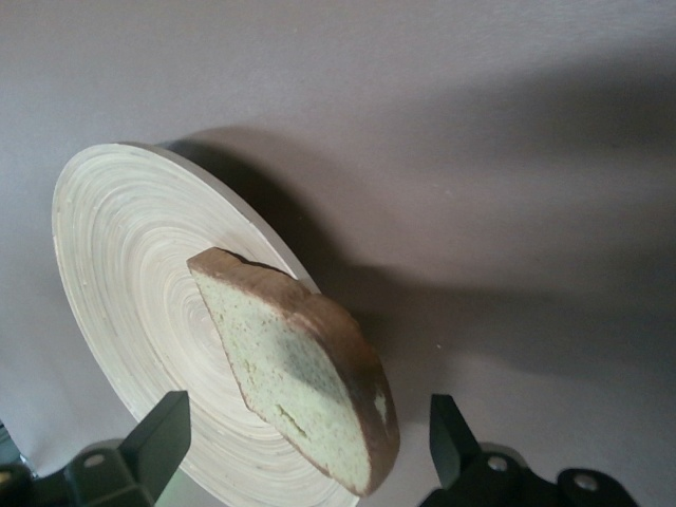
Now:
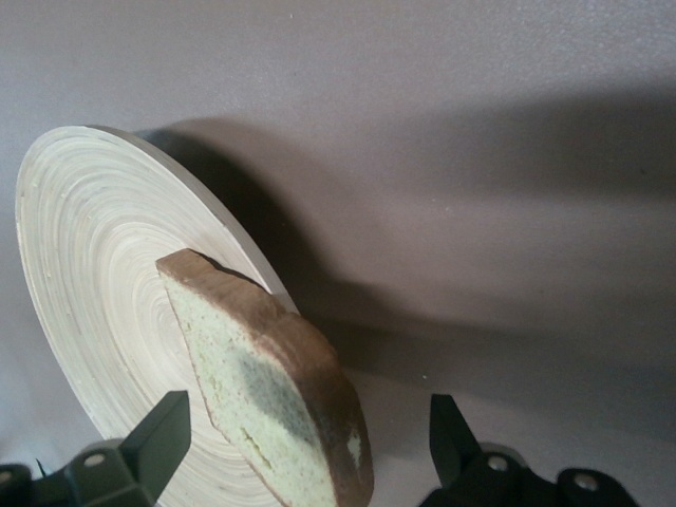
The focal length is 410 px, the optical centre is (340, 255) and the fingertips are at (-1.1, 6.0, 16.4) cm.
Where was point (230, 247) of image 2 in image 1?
[256, 241]
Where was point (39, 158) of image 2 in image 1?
[73, 176]
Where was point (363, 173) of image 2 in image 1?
[370, 166]
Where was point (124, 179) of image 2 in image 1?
[152, 188]
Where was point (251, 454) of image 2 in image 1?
[287, 427]
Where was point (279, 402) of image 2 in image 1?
[312, 372]
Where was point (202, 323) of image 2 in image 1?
[235, 312]
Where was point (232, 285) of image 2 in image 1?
[261, 275]
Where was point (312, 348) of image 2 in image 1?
[337, 321]
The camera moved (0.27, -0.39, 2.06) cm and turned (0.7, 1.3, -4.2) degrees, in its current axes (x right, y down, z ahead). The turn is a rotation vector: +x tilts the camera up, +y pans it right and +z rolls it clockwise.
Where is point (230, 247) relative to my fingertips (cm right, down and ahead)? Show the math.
Same point in image 1: (256, 241)
Lens distortion: small
Without the rotation = (256, 241) rotated by (-0.7, -1.3, 4.2) degrees = (247, 239)
Shift in x = 247 - 230 = 17 px
Pixels from centre = 247 - 340 = -93 px
Depth = (focal length * move right - pixels from centre * move ahead) / shift = (410 * 0.27 - (-93) * 2.06) / 17 = (110.7 - (-191.58)) / 17 = 302.28 / 17 = 17.8 cm
Right of the camera = (x - centre x) * depth / focal length = (230 - 340) * 17.8 / 410 = -4.8 cm
Down from the camera = (y - centre y) * depth / focal length = (247 - 255) * 17.8 / 410 = -0.3 cm
Offset = (right, down, depth) - fingertips = (-4.8, -0.3, 17.8) - (-1.1, 6.0, 16.4) = (-3.7, -6.3, 1.4) cm
Between the fingers? no
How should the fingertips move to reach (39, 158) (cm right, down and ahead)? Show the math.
Same point in image 1: (73, 176)
Lens distortion: small
Without the rotation = (73, 176) rotated by (-0.7, -1.3, 4.2) degrees = (67, 160)
Shift in x = 67 - 39 = 28 px
Pixels from centre = 67 - 340 = -273 px
Depth = (focal length * move right - pixels from centre * move ahead) / shift = (410 * 0.27 - (-273) * 2.06) / 28 = (110.7 - (-562.38)) / 28 = 673.08 / 28 = 24.0 cm
Right of the camera ≈ -17.9 cm
Down from the camera ≈ -5.7 cm
Offset = (right, down, depth) - fingertips = (-17.9, -5.7, 24.0) - (-1.1, 6.0, 16.4) = (-16.8, -11.7, 7.6) cm
Between the fingers? no
